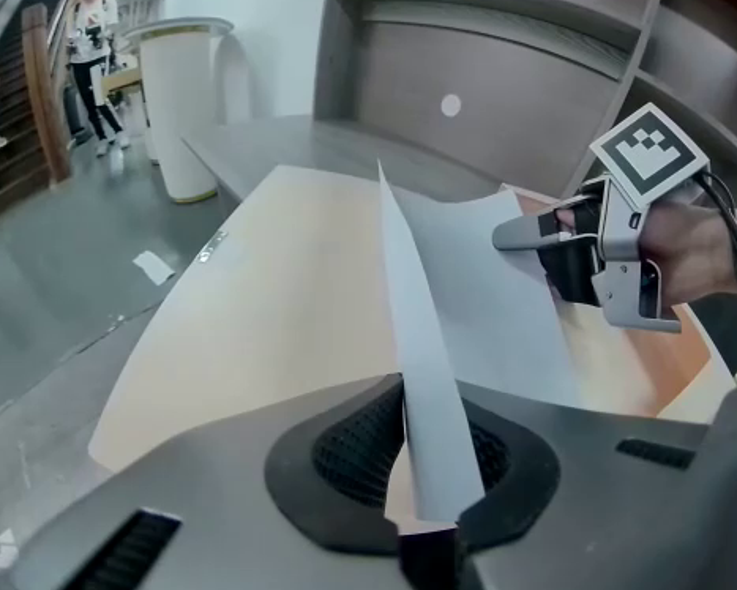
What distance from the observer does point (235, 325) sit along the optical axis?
14.4 centimetres

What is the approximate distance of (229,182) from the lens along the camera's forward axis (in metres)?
0.281

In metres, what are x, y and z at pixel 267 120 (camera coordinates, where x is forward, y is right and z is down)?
(0.496, -0.275, -0.434)

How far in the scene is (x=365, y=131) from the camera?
0.509m

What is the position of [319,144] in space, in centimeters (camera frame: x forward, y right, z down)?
(41.1, -10.4, -29.2)

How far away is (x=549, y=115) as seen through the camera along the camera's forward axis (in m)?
0.287

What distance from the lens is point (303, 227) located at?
0.214m

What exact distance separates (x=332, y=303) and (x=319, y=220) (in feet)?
0.322

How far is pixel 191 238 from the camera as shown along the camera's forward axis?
0.807m

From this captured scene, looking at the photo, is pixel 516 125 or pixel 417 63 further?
pixel 417 63

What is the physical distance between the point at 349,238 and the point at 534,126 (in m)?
0.443

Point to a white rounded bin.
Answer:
(183, 104)

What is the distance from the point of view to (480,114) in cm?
37.5

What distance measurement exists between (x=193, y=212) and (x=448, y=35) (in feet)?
3.730

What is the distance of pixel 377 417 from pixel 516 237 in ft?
0.624

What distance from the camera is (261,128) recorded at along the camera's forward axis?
444 mm

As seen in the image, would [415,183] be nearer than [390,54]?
Yes

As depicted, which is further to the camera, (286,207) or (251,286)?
(286,207)
